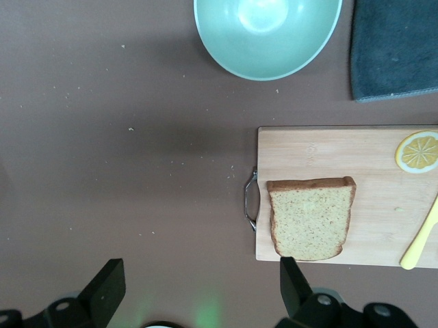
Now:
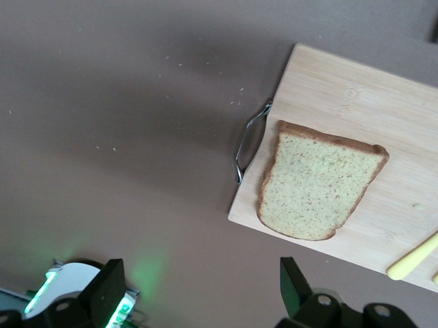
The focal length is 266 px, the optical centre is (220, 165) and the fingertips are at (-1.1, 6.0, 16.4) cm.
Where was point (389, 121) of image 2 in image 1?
[347, 159]
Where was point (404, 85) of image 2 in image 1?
[345, 133]
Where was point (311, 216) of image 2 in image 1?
[318, 242]
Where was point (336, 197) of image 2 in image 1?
[331, 223]
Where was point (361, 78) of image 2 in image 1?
[313, 138]
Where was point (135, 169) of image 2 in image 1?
[172, 242]
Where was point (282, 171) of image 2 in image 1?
[282, 217]
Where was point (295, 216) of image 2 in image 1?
[305, 245]
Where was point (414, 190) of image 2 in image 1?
[390, 199]
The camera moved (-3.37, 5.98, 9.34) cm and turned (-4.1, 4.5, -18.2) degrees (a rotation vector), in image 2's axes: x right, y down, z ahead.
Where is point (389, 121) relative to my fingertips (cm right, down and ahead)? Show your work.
Match in image 1: (347, 159)
Lens distortion: small
Corrected for the turn = (347, 159) rotated by (4.1, -4.5, 18.2) degrees = (321, 176)
Disparity in x = 321 - 389 = -68 px
Pixels from centre = 321 - 220 = 101 px
Depth = (focal length × move right - pixels from centre × move ahead) / disparity = (266 × (-3.37) - 101 × 9.34) / (-68) = (-896.42 - 943.34) / (-68) = -1839.76 / (-68) = 27.1 cm
Right of the camera ≈ 17.5 cm
Down from the camera ≈ -4.5 cm
From the fingertips = (right, down, depth) - fingertips = (17.5, -4.5, 27.1) - (-1.1, 6.0, 16.4) = (18.6, -10.5, 10.7) cm
Would closing now pinch that exact spot? no
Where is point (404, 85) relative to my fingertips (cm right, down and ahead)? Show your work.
Match in image 1: (345, 133)
Lens distortion: small
Corrected for the turn = (345, 133) rotated by (4.1, -4.5, 18.2) degrees = (328, 152)
Disparity in x = 328 - 404 = -76 px
Pixels from centre = 328 - 220 = 108 px
Depth = (focal length × move right - pixels from centre × move ahead) / disparity = (266 × (-3.37) - 108 × 9.34) / (-76) = (-896.42 - 1008.72) / (-76) = -1905.14 / (-76) = 25.1 cm
Right of the camera ≈ 17.6 cm
Down from the camera ≈ -7.7 cm
From the fingertips = (right, down, depth) - fingertips = (17.6, -7.7, 25.1) - (-1.1, 6.0, 16.4) = (18.7, -13.7, 8.7) cm
Would closing now pinch that exact spot? no
